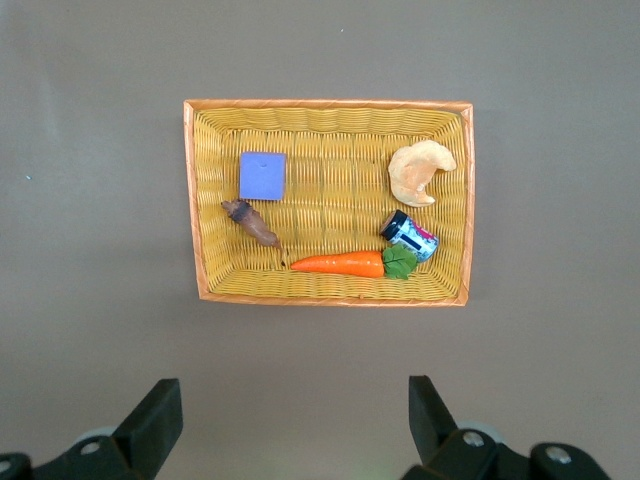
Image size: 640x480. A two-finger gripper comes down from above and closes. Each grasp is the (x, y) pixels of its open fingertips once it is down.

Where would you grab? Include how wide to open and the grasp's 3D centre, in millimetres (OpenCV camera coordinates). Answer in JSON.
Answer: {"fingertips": [[224, 194], [286, 199]], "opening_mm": 90, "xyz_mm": [-97, -64, 560]}

